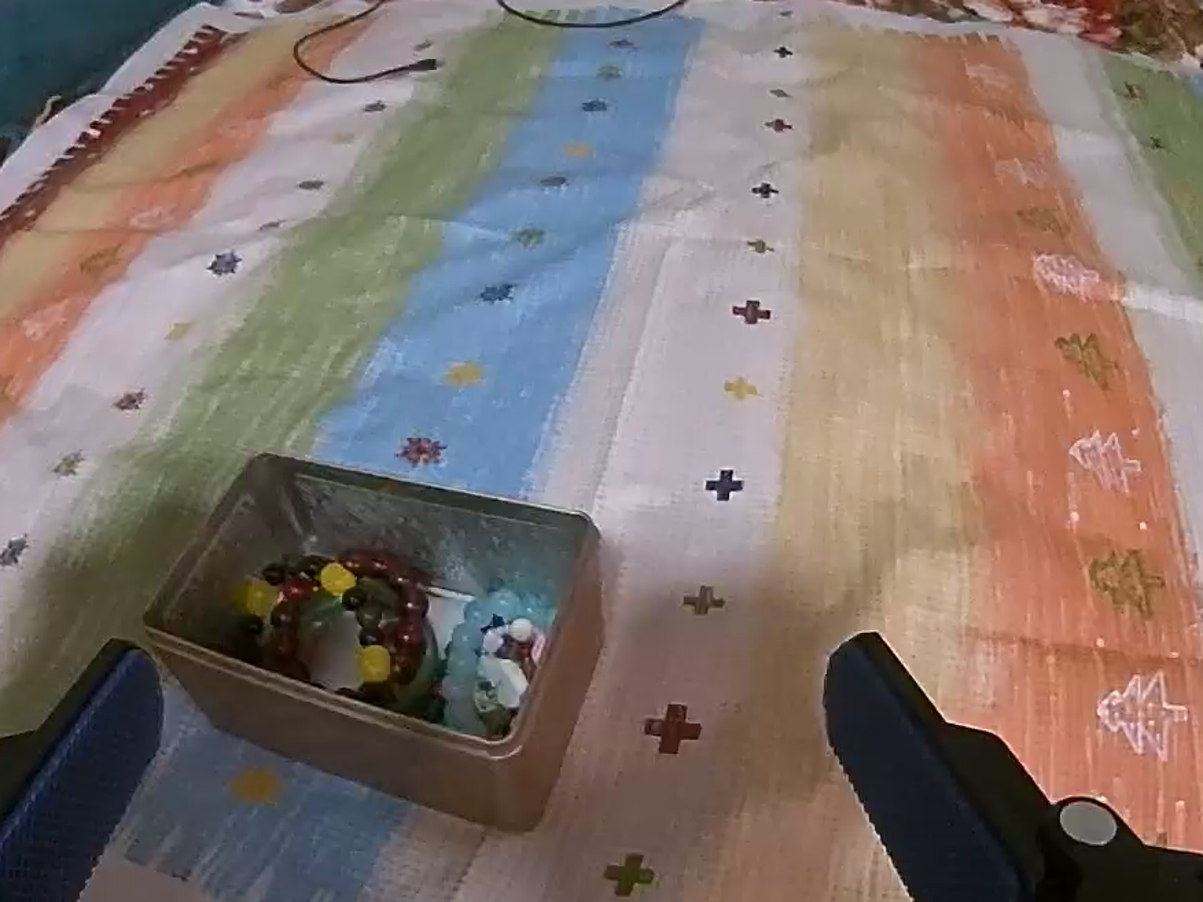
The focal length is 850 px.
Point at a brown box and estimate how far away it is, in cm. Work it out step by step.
Pixel: (474, 545)
Edges: (327, 770), (422, 485)
Span in pixels = √((422 − 327)² + (770 − 485)²) = 300 px
Actual span ≈ 10.9 cm
Depth = focal length × actual span ÷ span in pixels = 850 × 10.9 ÷ 300 = 30.9 cm
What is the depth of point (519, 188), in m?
0.549
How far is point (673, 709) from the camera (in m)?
0.289
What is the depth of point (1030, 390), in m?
0.364
